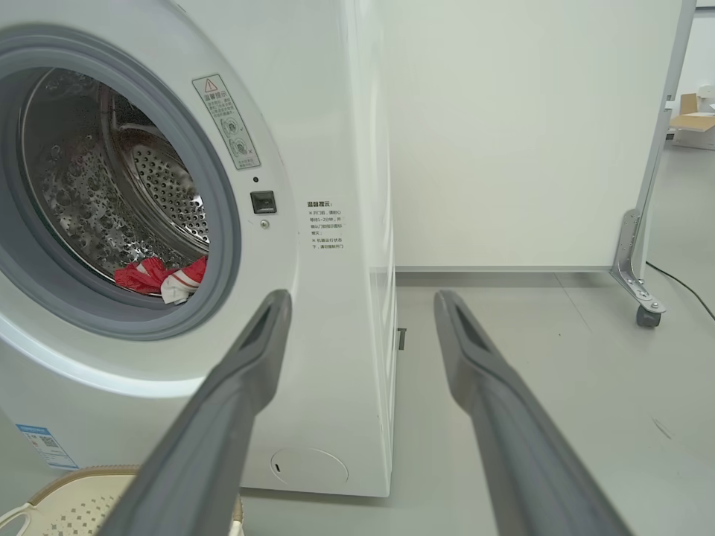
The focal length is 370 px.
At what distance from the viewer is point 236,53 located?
0.249 metres

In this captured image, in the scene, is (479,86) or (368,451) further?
(479,86)

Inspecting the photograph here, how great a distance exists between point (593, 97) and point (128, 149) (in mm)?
886

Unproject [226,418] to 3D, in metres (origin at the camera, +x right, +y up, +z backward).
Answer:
(-0.024, -0.027, -0.066)

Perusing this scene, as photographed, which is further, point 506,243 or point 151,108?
point 506,243

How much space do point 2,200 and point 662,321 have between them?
3.846 feet

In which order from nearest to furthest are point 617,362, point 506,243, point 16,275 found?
point 16,275 → point 617,362 → point 506,243

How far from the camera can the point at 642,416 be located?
60.9 cm

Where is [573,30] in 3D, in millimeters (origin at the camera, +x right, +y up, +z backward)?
(394, 433, -658)

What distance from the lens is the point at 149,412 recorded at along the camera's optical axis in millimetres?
444

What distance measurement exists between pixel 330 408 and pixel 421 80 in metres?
0.645

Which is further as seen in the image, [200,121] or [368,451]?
[368,451]

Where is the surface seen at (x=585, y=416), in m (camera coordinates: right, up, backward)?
(0.383, -0.250, -0.619)

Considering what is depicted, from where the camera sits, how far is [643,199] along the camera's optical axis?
0.804 meters

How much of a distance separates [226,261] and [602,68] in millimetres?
770

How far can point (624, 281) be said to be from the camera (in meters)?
0.865

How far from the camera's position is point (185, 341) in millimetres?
408

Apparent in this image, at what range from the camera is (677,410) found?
2.009ft

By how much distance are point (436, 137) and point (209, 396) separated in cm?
81.0

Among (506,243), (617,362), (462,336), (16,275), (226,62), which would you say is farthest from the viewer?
(506,243)

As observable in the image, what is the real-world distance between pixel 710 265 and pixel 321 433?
1174 mm

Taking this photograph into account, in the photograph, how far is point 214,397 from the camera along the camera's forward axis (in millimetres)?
69

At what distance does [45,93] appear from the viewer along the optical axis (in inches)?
15.38
